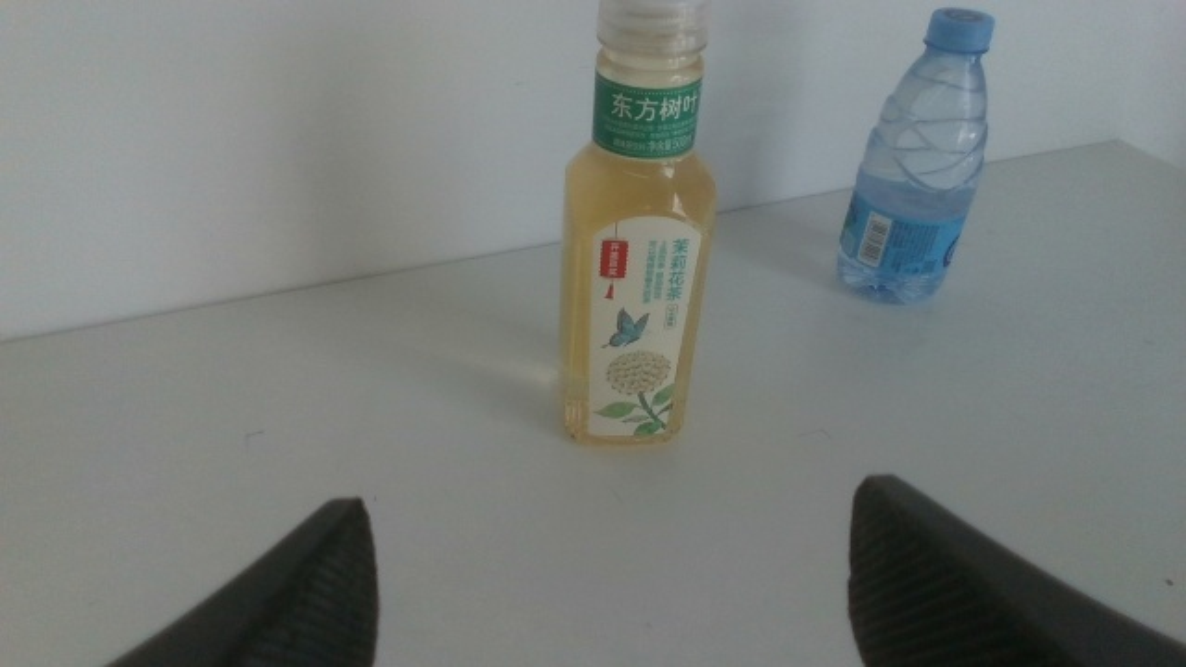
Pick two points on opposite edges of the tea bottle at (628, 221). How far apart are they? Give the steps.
Physical span ≈ 5.8 cm
Endpoints: (563, 219), (711, 224)
Span in pixels = √((711 − 563)² + (224 − 219)²) = 148 px
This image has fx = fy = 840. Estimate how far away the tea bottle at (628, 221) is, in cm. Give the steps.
Depth = focal length × physical span ÷ span in pixels = 840 × 5.8 ÷ 148 = 32.9 cm
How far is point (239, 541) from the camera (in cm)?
34.1
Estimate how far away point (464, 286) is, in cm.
50.7
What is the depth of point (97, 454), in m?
0.377
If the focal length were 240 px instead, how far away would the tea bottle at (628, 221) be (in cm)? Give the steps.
Depth = focal length × physical span ÷ span in pixels = 240 × 5.8 ÷ 148 = 9.4 cm
